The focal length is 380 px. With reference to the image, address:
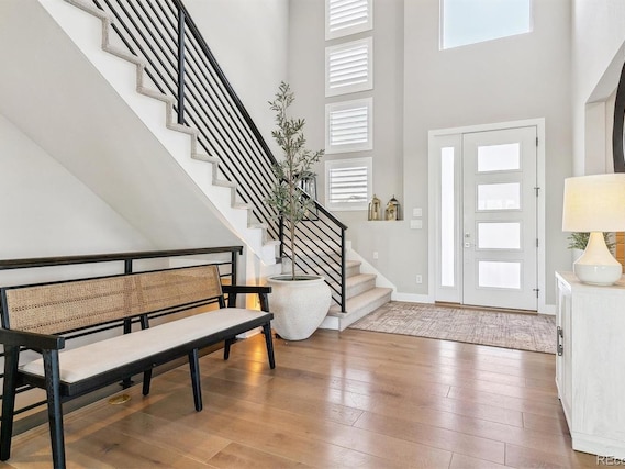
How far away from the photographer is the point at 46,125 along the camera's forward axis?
288 centimetres

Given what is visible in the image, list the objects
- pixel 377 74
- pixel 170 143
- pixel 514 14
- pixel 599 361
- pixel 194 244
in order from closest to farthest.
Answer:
pixel 599 361, pixel 170 143, pixel 194 244, pixel 514 14, pixel 377 74

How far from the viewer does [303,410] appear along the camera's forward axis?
89.6 inches

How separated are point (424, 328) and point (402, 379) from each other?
1414 mm

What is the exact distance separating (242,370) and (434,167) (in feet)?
12.5

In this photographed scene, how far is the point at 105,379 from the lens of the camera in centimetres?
179

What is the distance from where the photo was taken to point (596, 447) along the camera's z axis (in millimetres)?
1812

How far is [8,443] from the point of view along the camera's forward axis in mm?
1813

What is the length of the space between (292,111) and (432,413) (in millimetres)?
5447

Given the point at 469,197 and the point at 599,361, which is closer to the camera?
the point at 599,361

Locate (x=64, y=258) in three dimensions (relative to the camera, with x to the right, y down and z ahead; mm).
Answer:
(-1482, 145, 2266)

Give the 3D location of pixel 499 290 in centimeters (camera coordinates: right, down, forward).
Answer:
(245, 73, 491)

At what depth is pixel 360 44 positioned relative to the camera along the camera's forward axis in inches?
232

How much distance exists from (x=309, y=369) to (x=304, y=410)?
67 cm

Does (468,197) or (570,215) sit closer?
(570,215)

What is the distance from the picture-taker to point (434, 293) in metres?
5.29

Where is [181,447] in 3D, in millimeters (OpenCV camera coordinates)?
(-656, 1071, 1899)

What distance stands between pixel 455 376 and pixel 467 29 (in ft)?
15.3

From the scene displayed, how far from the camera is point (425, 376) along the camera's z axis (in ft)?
9.15

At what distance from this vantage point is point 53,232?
330cm

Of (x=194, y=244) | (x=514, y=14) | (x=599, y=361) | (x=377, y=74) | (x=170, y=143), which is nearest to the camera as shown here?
(x=599, y=361)

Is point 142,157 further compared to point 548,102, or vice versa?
point 548,102

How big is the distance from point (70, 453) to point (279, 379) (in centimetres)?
130
